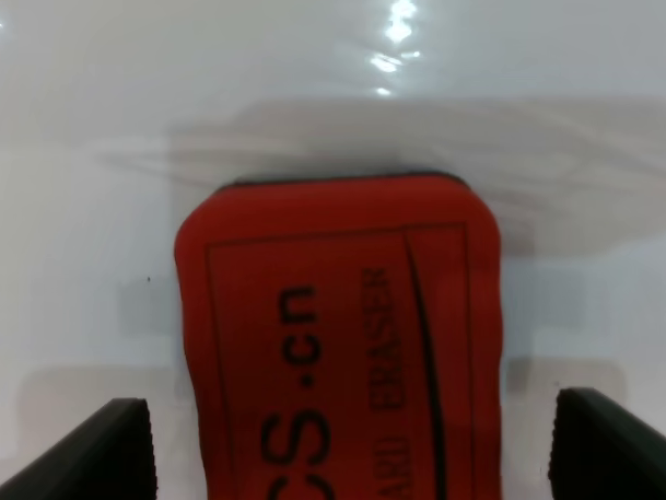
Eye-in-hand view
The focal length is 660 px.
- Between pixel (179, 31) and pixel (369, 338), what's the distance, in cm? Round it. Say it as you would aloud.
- seven centimetres
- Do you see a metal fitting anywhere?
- no
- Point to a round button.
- no round button in view
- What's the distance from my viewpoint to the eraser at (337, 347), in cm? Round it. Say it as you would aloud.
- twelve centimetres
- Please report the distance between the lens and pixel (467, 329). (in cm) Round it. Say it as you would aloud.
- twelve centimetres
